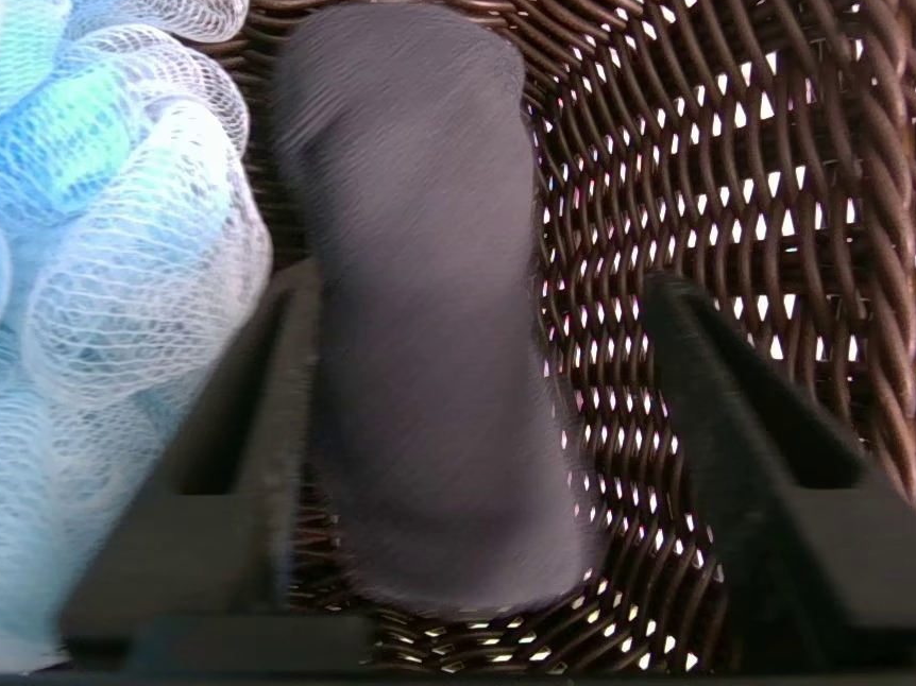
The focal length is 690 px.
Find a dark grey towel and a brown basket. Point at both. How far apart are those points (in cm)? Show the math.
Dark grey towel: at (485, 464), depth: about 13.6 cm
Brown basket: at (730, 41), depth: about 14.0 cm
Offset across the image: about 10.0 cm
Depth offset = 14.0 - 13.6 = 0.4 cm
Straight-line distance = sqrt(offset across the image^2 + depth offset^2) = sqrt(10.0^2 + 0.4^2) = 10.0 cm
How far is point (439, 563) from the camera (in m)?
0.14
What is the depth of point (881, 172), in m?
0.11
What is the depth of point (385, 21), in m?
0.14
